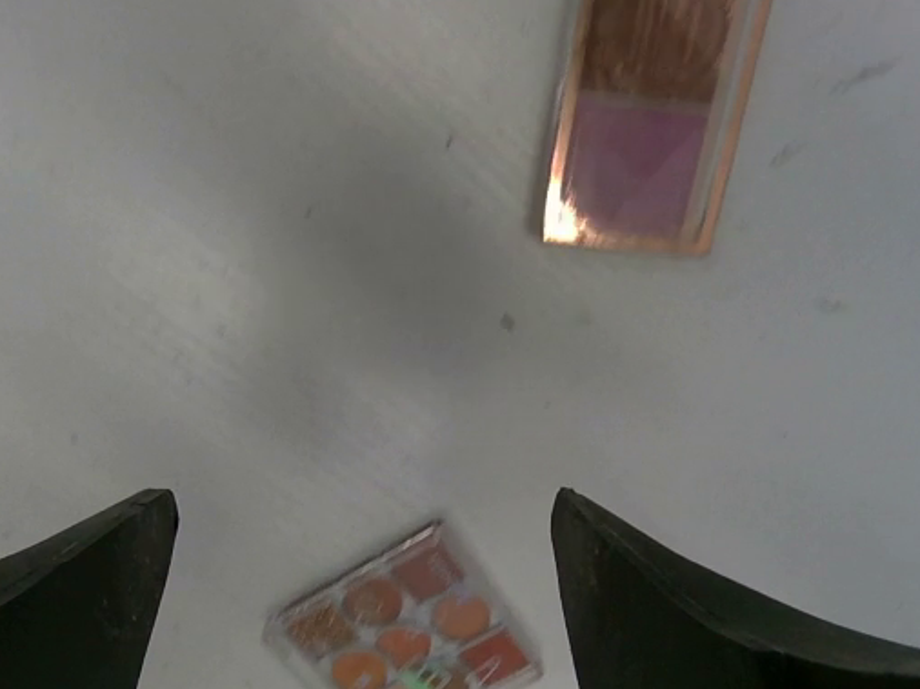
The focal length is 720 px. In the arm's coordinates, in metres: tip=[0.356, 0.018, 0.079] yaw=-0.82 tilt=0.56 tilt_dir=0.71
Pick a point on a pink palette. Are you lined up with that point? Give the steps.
Pink palette: at (410, 642)
Spot straight below the gripper: (365, 411)
Gap right in the image ≈ 0.014 m
Gap up in the image ≈ -0.080 m
Image right, in the arm's axes = (cos(yaw), sin(yaw)) = (cos(-0.82), sin(-0.82)) = (0.682, -0.731)
Image up, in the arm's axes = (-sin(yaw), cos(yaw)) = (0.731, 0.682)
Move = gap right × image right + gap up × image up = 0.014 × (0.682, -0.731) + (-0.080) × (0.731, 0.682) = (-0.049, -0.065) m
Goal = tip + move = (0.356, 0.018) + (-0.049, -0.065) = (0.307, -0.047) m
Distance to move = √((-0.049)² + (-0.065)²) = 0.081 m
Lined up (within 0.02 m)? 0.081 ≥ 0.02, so no
